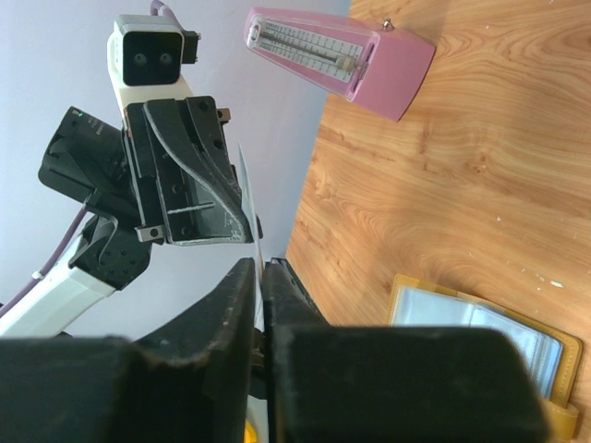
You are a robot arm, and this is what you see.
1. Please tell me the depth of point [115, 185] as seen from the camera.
Its depth is about 328 mm.
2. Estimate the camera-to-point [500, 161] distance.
339 mm or so.
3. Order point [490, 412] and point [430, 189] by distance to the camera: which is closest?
Point [490, 412] is in front.
